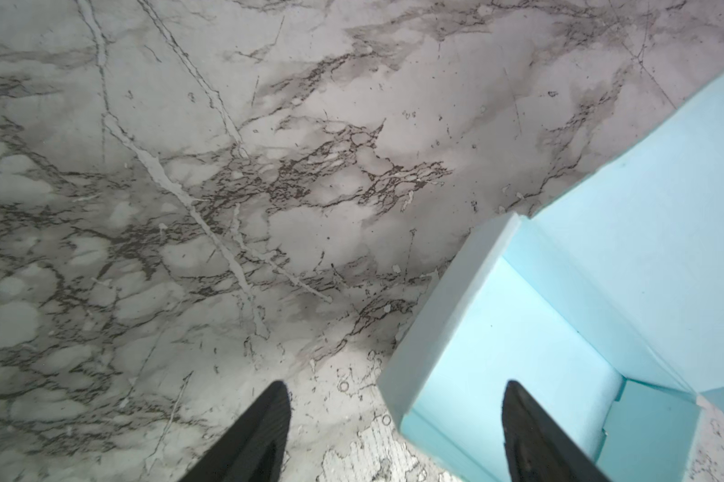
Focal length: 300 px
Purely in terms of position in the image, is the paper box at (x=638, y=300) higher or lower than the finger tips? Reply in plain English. In the image, the paper box at (x=638, y=300) appears higher than the finger tips.
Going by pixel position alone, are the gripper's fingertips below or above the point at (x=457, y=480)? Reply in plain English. In the photo, the gripper's fingertips are above the point at (x=457, y=480).
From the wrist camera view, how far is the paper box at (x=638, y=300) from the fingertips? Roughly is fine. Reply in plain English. That's about 15 cm.
